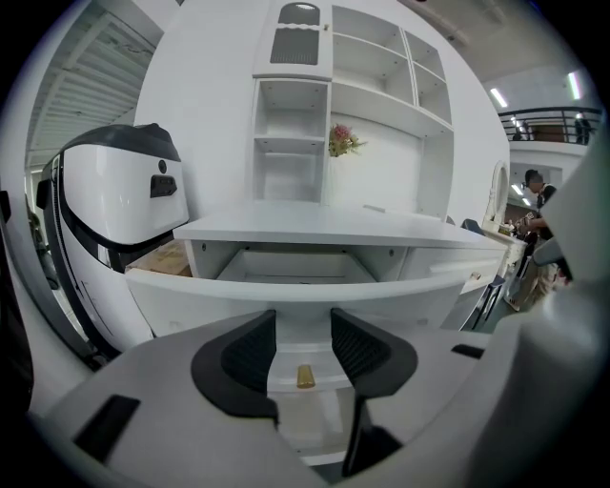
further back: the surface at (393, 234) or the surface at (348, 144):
surface at (348, 144)
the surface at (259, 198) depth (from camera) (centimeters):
62
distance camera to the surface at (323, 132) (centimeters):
47
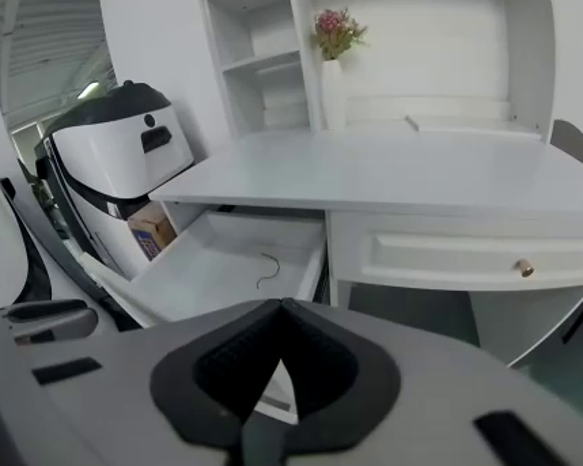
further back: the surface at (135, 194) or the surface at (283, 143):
surface at (135, 194)
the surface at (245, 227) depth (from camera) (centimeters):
50
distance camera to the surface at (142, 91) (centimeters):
56
